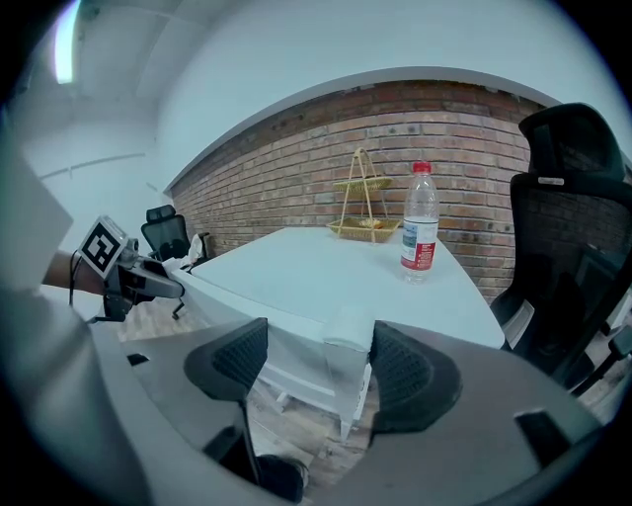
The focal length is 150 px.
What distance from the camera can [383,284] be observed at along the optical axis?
0.279 metres

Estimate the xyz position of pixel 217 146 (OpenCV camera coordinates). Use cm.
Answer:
(-75.1, -78.1, 89.0)

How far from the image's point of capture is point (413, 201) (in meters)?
0.231

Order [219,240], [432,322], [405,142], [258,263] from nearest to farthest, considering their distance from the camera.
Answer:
1. [432,322]
2. [258,263]
3. [405,142]
4. [219,240]

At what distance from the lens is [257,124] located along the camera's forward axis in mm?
760

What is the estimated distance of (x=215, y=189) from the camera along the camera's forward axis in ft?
3.770

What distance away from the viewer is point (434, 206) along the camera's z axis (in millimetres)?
209

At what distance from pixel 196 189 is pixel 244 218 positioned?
89.0cm

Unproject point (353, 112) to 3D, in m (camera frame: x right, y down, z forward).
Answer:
(0.171, -0.635, 0.542)

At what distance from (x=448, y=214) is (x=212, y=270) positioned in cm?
94.9

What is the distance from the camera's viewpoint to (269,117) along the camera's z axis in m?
0.712

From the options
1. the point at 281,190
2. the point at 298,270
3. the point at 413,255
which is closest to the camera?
the point at 413,255

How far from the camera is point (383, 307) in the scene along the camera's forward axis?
0.221 metres

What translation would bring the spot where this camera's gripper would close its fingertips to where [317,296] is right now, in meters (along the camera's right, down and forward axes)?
(0.009, 0.036, 0.163)

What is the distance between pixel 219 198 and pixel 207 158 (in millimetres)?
410

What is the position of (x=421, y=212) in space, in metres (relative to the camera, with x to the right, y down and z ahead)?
(0.179, -0.062, 0.222)

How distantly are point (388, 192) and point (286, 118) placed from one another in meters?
0.689

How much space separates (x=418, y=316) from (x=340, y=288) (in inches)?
5.79

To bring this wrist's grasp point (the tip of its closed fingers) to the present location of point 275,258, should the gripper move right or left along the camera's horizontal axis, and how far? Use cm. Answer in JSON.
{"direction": "left", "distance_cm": 12.4}

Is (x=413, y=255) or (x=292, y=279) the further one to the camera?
(x=292, y=279)

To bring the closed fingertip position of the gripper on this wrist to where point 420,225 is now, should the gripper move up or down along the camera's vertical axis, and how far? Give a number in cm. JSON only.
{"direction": "up", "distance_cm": 9.3}

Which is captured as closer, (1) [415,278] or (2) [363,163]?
(1) [415,278]

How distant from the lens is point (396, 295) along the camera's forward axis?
0.243 meters

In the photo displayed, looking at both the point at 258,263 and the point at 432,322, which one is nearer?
the point at 432,322

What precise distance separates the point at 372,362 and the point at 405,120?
811 mm

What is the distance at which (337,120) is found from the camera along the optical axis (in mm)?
585

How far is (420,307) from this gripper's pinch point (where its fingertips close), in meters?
0.203
